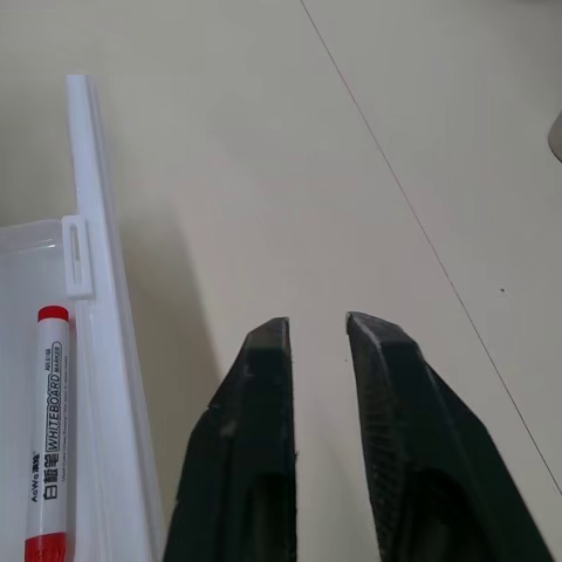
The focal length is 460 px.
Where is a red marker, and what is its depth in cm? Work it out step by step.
Pixel: (45, 520)
Edges: (33, 433), (67, 435)
Span in pixels = sqrt((67 - 33)^2 + (435 - 433)^2) = 34 px
Real span ≈ 1.3 cm
Depth = focal length * real span / span in pixels = 460 * 1.3 / 34 = 17.6 cm
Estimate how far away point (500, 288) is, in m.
0.261
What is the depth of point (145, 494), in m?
0.097
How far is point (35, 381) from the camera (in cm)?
19.7
